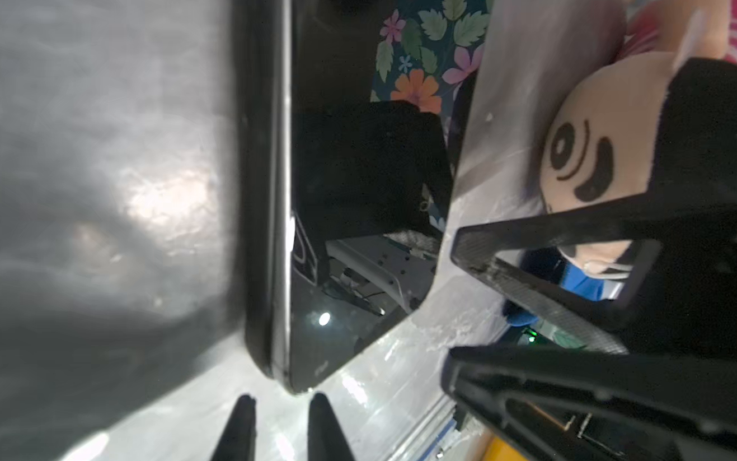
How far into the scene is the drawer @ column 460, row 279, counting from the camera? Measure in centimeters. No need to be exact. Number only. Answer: Drawer not visible.
Give a pixel on the doll, and its distance along the optical axis in centimeters. Answer: column 595, row 140, 20cm
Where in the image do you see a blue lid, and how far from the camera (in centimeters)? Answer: Not in the image.
Note to self: check how much farther point column 543, row 45 is from the camera than point column 167, row 217. Measure in centimeters. No need to be exact. Number only. Answer: 12
Range to point column 239, row 179? Measure in centimeters. No need to be exact. Number only. Answer: 8
